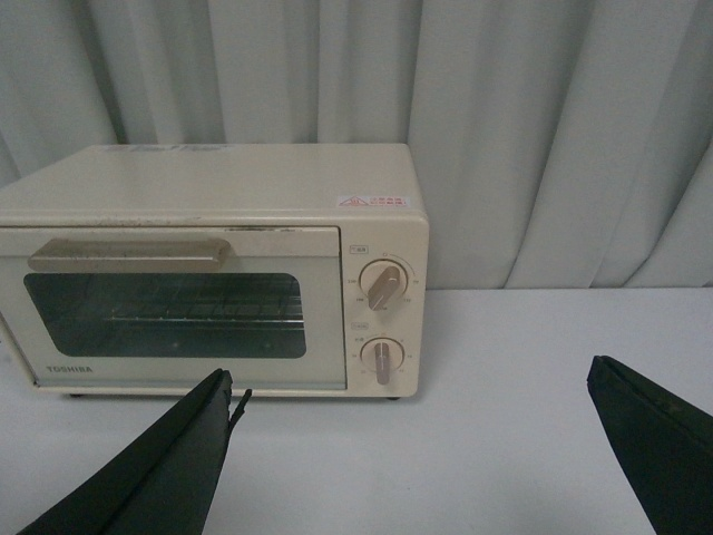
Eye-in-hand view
Please report the distance between the lens and point (294,433).
A) 40.5 cm B) 20.2 cm C) 81.5 cm D) 163.7 cm
A)
Give me the depth of point (549,157).
A) 47.4 cm B) 92.7 cm
A)
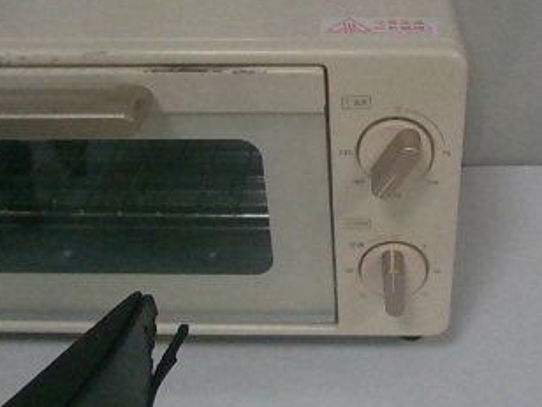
Please report the distance between the lens and point (310,393).
A) 106.2 cm B) 66.4 cm C) 41.6 cm
C)
Give me the depth of point (326,217).
A) 22.2 cm B) 35.8 cm C) 13.7 cm
B)
